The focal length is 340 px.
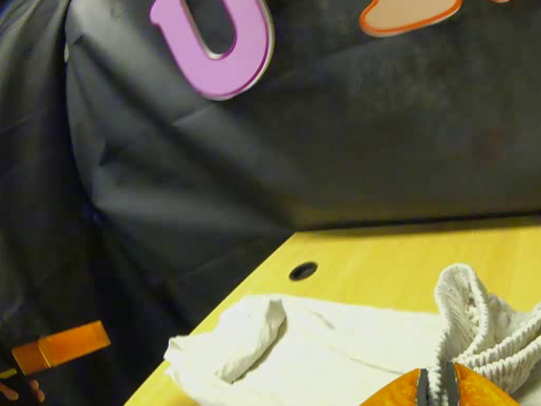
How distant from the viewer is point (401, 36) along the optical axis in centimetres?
34.0

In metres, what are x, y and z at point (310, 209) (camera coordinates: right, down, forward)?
(0.075, 0.013, 0.627)

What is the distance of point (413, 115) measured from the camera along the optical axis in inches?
15.42

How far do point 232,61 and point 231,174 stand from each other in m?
0.252

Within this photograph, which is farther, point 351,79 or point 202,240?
point 202,240

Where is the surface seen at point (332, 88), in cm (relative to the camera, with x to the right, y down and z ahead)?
(7.2, -17.5, 43.2)

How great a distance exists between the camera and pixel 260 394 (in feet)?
1.188

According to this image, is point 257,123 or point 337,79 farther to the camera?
point 257,123

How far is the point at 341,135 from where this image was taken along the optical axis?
0.472 meters

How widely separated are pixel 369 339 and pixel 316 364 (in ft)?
0.249

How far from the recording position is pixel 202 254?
2.753 feet

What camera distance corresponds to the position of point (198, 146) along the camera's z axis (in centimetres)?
66.0

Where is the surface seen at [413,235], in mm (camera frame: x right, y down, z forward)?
(238, 62, 524)

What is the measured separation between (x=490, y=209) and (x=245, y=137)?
419mm

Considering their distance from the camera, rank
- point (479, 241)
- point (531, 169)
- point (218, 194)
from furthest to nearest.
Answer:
point (218, 194) → point (479, 241) → point (531, 169)

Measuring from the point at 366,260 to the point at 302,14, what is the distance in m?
0.436

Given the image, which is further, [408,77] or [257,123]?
[257,123]

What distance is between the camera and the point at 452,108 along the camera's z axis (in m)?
0.355

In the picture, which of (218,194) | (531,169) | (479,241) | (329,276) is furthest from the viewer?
(218,194)

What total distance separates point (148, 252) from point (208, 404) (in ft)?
1.783

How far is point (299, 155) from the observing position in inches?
21.32

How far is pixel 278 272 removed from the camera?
0.650 m

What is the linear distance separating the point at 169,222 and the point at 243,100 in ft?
1.370
